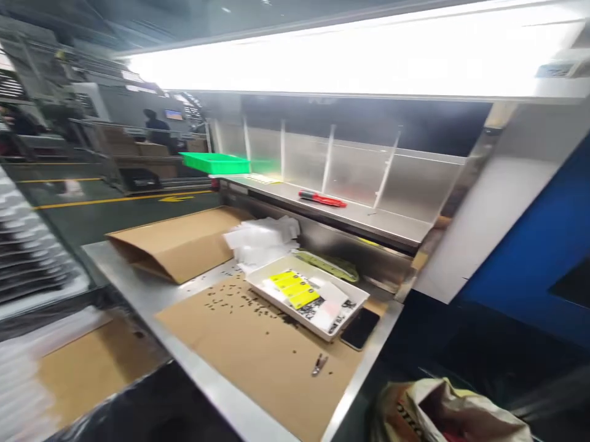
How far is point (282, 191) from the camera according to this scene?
2.957ft

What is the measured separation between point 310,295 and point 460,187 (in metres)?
0.640

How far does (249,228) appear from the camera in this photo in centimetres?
92.2

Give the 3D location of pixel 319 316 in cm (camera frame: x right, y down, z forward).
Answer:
(7.5, 38.7, 61.6)

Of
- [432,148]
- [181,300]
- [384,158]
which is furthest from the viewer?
[181,300]

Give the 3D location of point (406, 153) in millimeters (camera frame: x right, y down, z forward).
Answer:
(293, -243, 480)

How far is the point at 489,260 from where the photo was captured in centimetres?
44.1

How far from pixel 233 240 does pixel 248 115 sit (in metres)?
0.653

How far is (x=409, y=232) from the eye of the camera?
1.835 feet

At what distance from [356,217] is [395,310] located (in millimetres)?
459

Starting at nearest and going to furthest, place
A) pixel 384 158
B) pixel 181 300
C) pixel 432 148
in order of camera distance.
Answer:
pixel 432 148 < pixel 384 158 < pixel 181 300

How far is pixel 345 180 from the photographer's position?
0.645 metres

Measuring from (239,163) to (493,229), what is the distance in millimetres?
964

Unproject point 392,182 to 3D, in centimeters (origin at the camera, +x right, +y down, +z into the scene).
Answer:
(28.4, -15.0, 53.9)

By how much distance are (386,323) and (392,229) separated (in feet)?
1.318

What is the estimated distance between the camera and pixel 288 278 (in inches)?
31.29

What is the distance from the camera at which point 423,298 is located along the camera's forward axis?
0.617 m

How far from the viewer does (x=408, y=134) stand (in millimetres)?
456

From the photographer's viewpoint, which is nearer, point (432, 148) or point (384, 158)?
point (432, 148)

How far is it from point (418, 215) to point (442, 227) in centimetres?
8.1

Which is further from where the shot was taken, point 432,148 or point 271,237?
point 271,237

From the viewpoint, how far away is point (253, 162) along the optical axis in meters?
0.960
